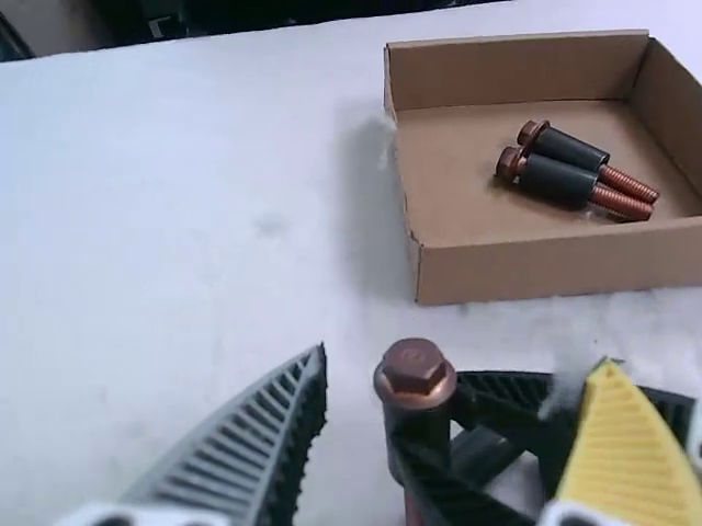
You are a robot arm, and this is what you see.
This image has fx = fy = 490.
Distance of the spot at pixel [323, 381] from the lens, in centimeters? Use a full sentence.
From the lens, the spot at pixel [323, 381] is about 12 centimeters away.
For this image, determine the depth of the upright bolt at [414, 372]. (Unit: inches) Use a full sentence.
Measured from the camera, the upright bolt at [414, 372] is 5 inches away.
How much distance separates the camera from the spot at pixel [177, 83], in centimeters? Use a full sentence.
The estimated depth of the spot at pixel [177, 83] from the camera is 33 centimeters.
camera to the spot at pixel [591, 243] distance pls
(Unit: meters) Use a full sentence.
The spot at pixel [591, 243] is at a depth of 0.19 meters.
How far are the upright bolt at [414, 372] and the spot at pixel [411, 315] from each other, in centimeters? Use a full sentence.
The distance separating the upright bolt at [414, 372] and the spot at pixel [411, 315] is roughly 9 centimeters.
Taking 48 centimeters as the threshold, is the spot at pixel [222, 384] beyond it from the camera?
no
